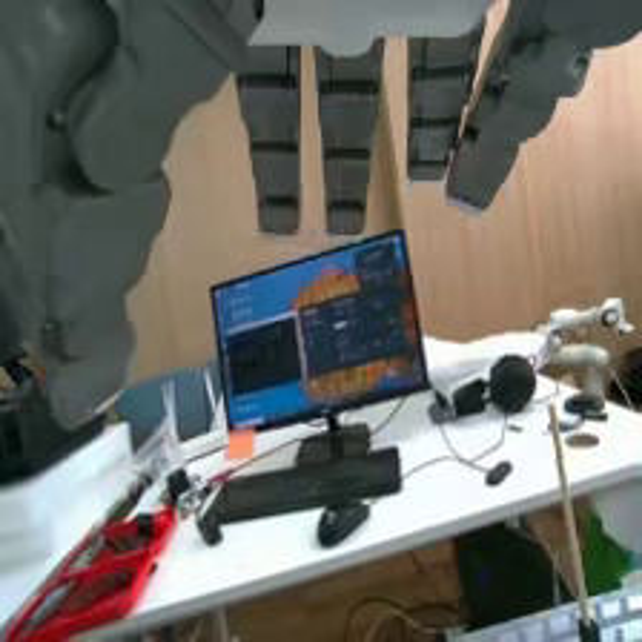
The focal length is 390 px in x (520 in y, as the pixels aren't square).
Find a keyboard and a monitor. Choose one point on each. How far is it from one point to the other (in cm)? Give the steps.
Keyboard: at (376, 474), depth ~ 83.5 cm
Monitor: at (336, 331), depth ~ 103.7 cm
Difference across the image ~ 23.9 cm
Depth difference = 103.7 - 83.5 = 20.2 cm
Straight-line distance = sqrt(difference across the image**2 + depth difference**2) = sqrt(23.9**2 + 20.2**2) = 31.3 cm
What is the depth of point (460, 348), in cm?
108.1
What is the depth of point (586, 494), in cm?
67.0
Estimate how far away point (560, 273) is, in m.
2.58
